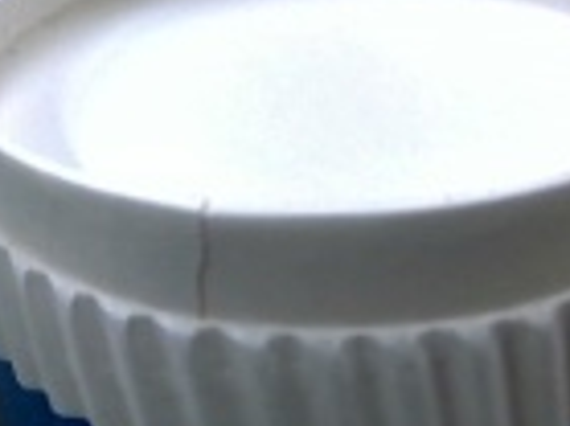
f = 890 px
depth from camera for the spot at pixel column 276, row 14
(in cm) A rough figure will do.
9 centimeters
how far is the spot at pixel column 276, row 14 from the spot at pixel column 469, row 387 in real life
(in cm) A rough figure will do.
5 centimeters
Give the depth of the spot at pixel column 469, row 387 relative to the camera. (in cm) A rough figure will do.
5 centimeters
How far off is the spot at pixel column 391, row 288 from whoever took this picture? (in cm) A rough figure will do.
5 centimeters
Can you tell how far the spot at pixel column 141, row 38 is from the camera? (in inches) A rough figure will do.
3 inches
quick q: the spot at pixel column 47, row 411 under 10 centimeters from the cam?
Yes
